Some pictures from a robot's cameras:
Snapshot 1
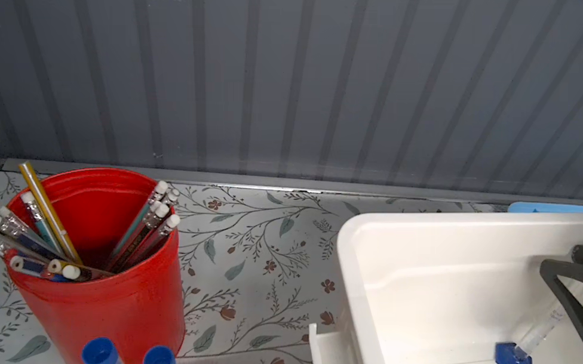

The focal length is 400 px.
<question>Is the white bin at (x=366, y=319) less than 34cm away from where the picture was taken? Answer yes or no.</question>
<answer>Yes</answer>
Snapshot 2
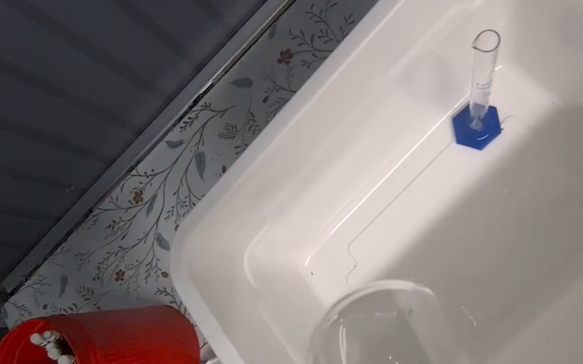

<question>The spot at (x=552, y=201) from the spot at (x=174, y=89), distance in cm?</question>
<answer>44.4cm</answer>
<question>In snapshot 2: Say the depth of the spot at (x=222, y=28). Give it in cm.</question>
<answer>51.6cm</answer>
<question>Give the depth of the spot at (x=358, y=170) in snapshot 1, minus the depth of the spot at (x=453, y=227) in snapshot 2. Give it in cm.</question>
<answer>24.4cm</answer>
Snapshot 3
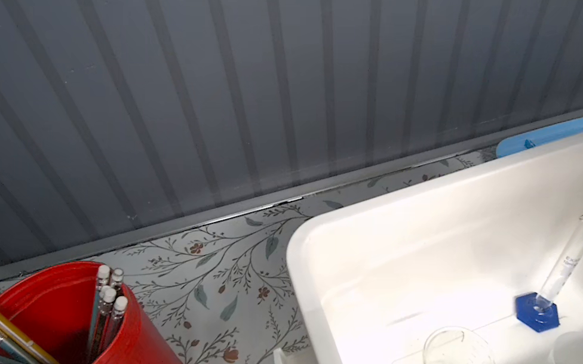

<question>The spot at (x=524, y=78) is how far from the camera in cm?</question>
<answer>57.5cm</answer>
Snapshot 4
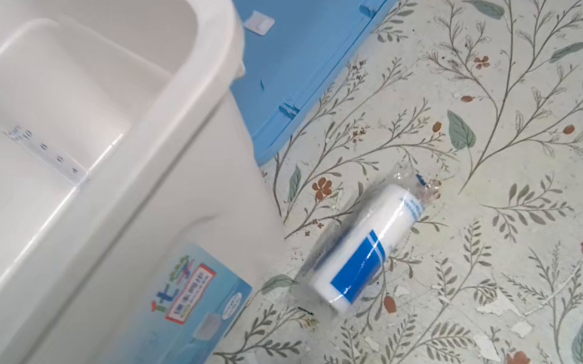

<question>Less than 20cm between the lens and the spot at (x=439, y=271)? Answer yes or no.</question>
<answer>No</answer>
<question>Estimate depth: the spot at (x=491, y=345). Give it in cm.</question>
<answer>22.3cm</answer>
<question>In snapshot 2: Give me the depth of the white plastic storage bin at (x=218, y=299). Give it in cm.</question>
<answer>26.7cm</answer>
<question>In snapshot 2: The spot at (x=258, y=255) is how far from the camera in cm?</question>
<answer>33.8cm</answer>
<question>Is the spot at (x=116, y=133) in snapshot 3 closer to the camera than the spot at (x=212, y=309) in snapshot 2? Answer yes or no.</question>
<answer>No</answer>
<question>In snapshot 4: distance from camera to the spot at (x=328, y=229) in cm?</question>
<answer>28.3cm</answer>
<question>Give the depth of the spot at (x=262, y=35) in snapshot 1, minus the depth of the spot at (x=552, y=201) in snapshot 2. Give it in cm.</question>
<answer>13.5cm</answer>
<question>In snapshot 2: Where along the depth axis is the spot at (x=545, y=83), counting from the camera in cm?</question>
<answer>34.7cm</answer>
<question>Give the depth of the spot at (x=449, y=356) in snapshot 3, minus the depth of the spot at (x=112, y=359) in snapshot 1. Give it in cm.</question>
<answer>16.1cm</answer>
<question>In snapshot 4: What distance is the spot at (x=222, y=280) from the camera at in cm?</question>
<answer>21.7cm</answer>
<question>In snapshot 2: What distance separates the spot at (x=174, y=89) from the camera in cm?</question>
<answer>54.0cm</answer>
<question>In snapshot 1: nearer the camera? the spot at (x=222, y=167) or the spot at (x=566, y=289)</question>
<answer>The spot at (x=566, y=289)</answer>
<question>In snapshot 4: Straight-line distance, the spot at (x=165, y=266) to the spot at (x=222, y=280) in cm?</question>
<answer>5.4cm</answer>
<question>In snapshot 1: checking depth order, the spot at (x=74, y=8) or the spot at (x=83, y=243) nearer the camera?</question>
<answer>The spot at (x=83, y=243)</answer>
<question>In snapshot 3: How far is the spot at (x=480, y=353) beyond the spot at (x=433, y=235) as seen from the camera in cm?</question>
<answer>5.1cm</answer>
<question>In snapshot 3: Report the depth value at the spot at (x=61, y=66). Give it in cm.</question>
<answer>42.5cm</answer>
